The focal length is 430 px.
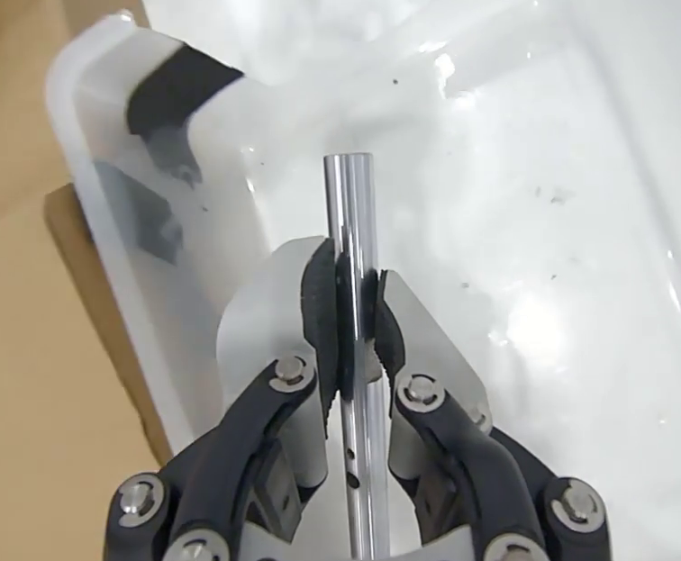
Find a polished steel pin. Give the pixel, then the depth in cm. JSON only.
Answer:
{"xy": [352, 202], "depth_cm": 12.9}

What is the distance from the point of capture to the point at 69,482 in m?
0.220

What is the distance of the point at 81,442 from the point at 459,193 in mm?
221

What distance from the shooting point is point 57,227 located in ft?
0.644

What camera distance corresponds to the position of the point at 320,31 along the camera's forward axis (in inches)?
8.40

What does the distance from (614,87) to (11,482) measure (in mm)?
362

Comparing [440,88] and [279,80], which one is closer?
[440,88]

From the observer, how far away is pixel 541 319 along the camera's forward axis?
0.629 ft

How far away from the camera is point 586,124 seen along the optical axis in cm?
18.2

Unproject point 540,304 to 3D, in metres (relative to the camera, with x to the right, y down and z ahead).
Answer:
(0.090, 0.011, 0.192)

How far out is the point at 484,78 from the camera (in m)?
0.193

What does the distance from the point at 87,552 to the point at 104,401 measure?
0.094m

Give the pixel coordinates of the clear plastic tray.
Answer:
(89,67)

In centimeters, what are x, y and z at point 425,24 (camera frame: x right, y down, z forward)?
(4.0, -12.0, 19.8)

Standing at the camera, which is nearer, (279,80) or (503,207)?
(503,207)

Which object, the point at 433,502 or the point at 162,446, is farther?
the point at 162,446

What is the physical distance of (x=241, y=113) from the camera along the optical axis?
225 mm

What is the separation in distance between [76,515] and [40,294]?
4.68 inches

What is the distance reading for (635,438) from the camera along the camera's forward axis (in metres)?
0.183
